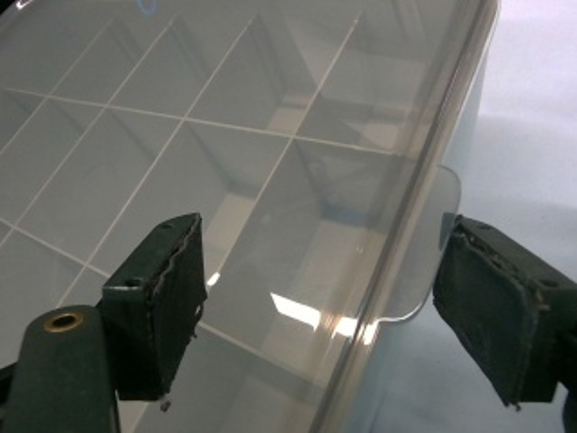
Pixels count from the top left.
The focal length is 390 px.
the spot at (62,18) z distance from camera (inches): 11
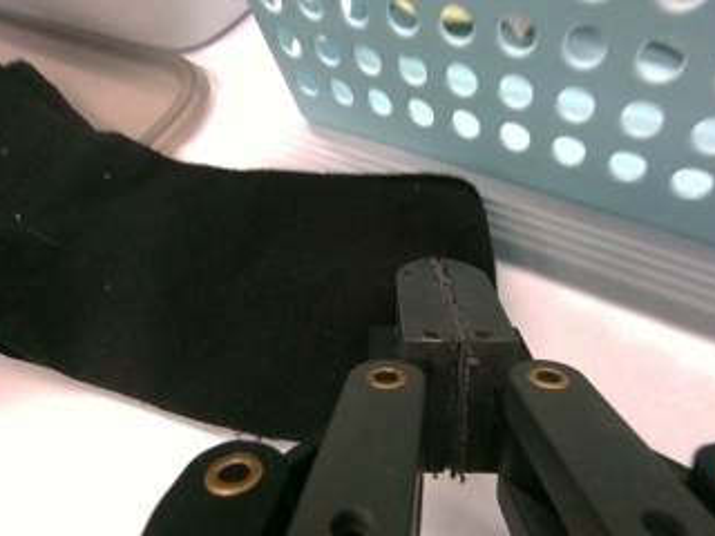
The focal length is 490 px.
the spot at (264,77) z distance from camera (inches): 8
